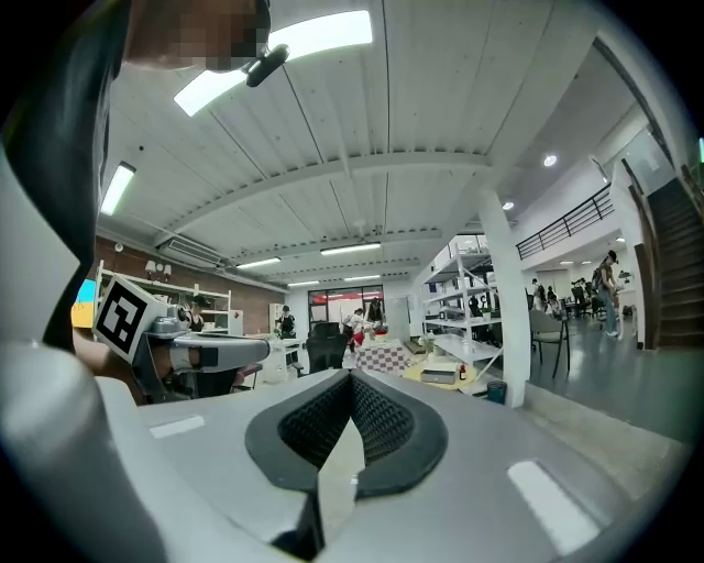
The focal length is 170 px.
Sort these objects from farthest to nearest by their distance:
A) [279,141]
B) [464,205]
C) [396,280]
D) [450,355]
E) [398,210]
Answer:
[396,280]
[450,355]
[398,210]
[464,205]
[279,141]

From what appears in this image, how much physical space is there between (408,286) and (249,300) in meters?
5.223

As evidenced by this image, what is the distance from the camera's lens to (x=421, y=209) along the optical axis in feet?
8.328

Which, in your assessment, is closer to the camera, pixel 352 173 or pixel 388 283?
pixel 352 173

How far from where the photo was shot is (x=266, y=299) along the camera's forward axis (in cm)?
511.3

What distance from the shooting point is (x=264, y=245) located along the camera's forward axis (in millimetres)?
3483

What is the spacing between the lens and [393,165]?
1444 millimetres

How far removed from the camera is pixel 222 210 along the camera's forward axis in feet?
5.874

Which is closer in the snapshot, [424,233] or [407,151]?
[407,151]

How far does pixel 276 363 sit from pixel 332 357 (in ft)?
5.793

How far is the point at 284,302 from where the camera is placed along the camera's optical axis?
16.777ft

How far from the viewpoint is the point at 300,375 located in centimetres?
179.5

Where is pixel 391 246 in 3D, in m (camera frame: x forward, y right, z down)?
(3.963, 0.981, -0.960)

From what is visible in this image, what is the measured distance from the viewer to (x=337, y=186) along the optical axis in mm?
1984

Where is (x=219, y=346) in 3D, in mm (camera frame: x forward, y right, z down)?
(136, -134, 62)

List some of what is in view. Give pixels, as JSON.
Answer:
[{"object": "white pillar", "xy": [509, 308]}]

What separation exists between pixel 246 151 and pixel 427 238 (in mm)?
3312

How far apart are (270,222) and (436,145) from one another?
8.871 ft
